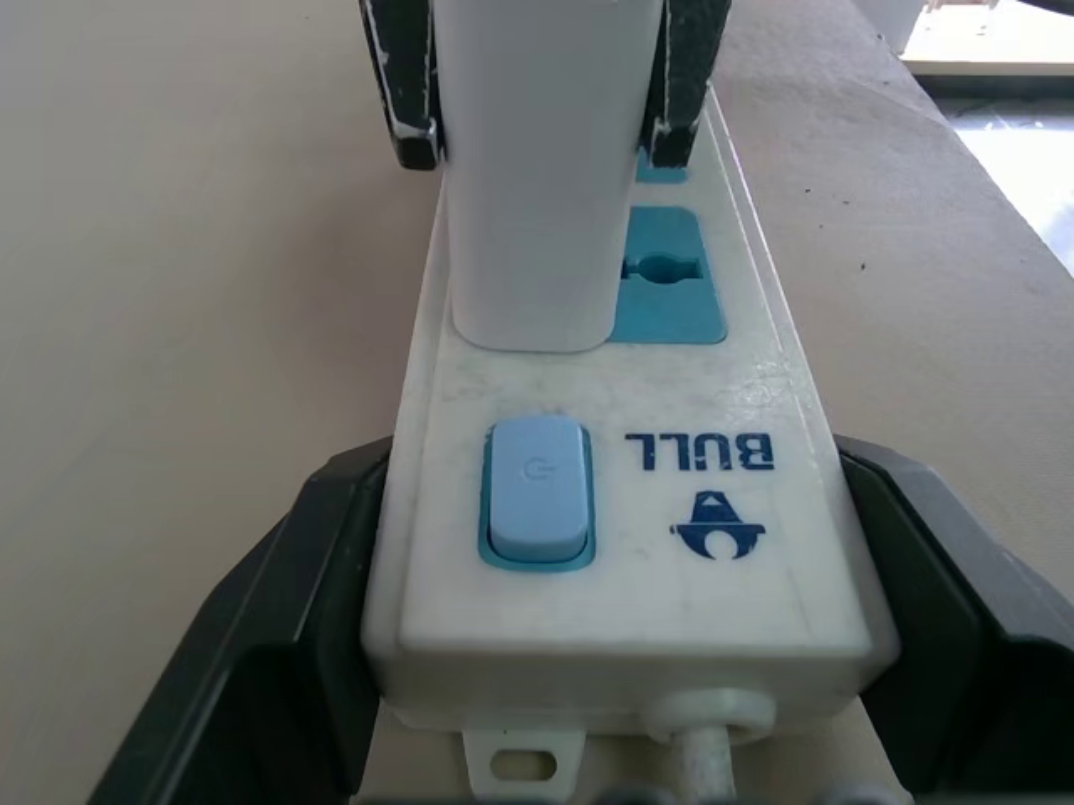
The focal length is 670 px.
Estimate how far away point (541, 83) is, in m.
0.065
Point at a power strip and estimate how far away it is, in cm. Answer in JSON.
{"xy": [613, 505], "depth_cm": 7.8}
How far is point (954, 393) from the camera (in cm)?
13.1
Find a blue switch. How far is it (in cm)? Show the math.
Pixel: (537, 490)
Endpoints: (537, 415), (537, 571)
Apparent size = 571 − 415 = 156 px
Real size ≈ 1.9 cm
Depth = focal length × real size / apparent size = 670 × 1.9 / 156 = 8.2 cm
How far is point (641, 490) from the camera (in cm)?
8.0
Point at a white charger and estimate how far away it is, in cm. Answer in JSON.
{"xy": [537, 168], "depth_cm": 7.1}
